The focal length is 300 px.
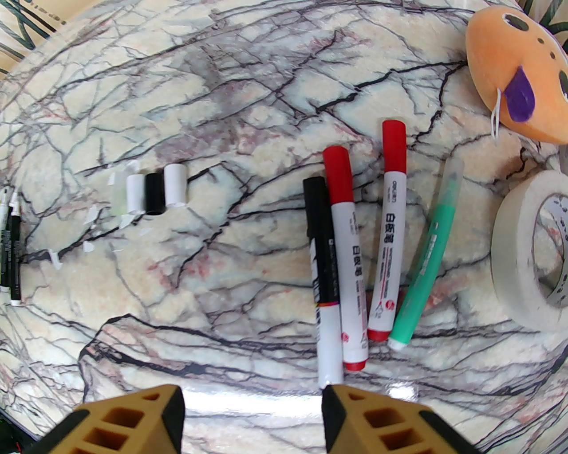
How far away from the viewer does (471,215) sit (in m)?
0.167

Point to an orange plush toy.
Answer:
[518,67]

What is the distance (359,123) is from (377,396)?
18.2 centimetres

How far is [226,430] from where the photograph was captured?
19.0 cm

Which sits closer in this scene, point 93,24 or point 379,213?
point 379,213

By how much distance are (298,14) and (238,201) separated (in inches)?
7.57

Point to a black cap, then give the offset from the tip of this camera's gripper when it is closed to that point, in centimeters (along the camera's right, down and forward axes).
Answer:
[316, 200], offset (3.6, -6.8, 9.7)

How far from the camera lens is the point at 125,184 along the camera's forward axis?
0.240 meters

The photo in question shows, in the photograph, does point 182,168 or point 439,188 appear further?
point 182,168

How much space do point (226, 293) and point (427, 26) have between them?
30.0cm

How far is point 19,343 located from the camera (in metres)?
0.266

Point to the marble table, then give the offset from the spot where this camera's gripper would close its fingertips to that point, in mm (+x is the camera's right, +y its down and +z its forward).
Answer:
(248, 88), offset (-8, -164, 134)

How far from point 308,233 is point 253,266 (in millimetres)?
44

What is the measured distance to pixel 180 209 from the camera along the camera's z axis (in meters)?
0.223

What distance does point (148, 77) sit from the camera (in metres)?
0.256

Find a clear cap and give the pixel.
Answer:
(452, 175)

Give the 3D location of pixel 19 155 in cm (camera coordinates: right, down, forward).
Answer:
(-34.1, -10.7, 31.1)

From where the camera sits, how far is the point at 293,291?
0.194 metres

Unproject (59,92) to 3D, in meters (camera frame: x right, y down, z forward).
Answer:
(-0.267, -0.186, 0.303)

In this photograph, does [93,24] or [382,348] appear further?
[93,24]

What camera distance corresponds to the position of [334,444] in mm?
68
